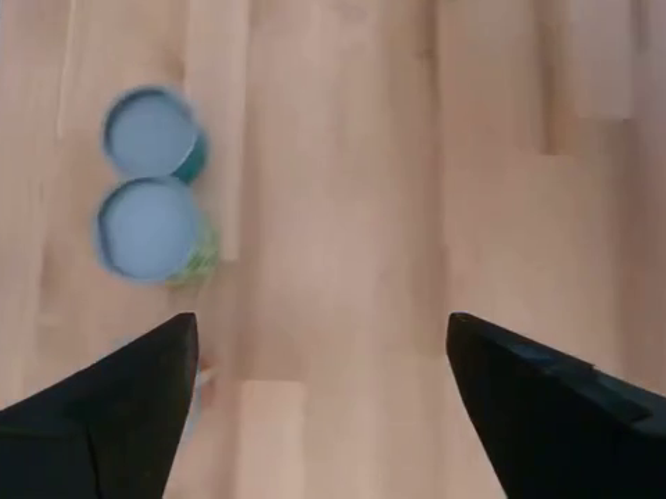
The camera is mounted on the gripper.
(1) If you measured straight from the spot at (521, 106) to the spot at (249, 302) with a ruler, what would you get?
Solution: about 236 mm
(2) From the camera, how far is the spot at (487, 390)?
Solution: about 92 mm
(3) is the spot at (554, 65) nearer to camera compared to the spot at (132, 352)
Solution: no
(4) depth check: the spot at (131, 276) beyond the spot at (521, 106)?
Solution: no
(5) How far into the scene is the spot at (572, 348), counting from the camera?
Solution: about 308 mm
